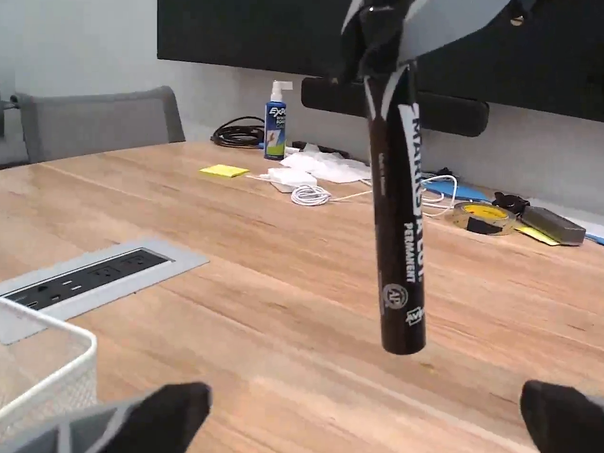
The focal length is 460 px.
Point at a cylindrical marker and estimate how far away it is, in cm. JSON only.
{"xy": [388, 94], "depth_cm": 14.8}
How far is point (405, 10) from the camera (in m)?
0.135
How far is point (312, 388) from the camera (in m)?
0.369
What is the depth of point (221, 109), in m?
1.447
